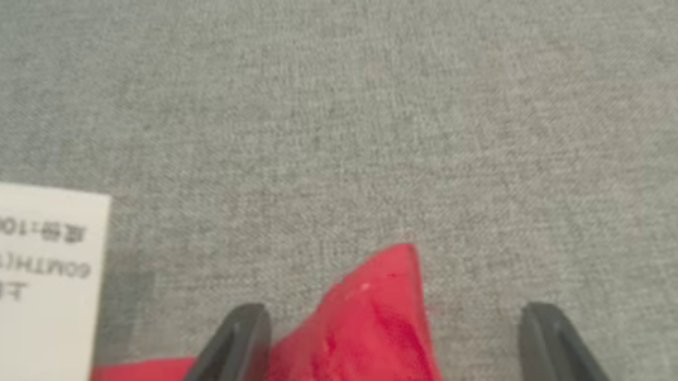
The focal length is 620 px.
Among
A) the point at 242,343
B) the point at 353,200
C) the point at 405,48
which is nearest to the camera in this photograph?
the point at 242,343

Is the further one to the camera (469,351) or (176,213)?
(176,213)

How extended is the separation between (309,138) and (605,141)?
0.192ft

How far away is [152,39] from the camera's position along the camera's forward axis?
15.6cm

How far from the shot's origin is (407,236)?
0.109 metres

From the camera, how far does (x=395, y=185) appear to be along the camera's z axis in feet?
0.384

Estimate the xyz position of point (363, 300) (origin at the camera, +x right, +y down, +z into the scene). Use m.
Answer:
(0.004, 0.018, 0.098)

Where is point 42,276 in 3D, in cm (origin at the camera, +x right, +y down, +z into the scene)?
(-4.4, 1.3, 9.4)

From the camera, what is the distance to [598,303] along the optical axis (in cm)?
9.7

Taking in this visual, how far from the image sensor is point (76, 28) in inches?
6.43

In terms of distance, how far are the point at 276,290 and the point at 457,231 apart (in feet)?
0.108

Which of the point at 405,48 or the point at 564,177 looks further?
the point at 405,48

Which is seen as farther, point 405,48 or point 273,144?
point 405,48

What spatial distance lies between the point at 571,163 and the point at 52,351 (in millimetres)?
94

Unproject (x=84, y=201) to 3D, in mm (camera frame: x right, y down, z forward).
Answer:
(-38, 2, 97)

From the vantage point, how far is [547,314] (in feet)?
0.294

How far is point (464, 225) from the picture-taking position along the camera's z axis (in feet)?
0.359

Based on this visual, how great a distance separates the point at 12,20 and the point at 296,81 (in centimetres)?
8.1

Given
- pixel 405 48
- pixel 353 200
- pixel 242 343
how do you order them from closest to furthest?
pixel 242 343 → pixel 353 200 → pixel 405 48

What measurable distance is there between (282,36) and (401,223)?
0.064m

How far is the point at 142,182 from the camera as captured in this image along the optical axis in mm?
122

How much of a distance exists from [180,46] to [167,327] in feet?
0.255

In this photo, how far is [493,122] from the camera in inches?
5.00
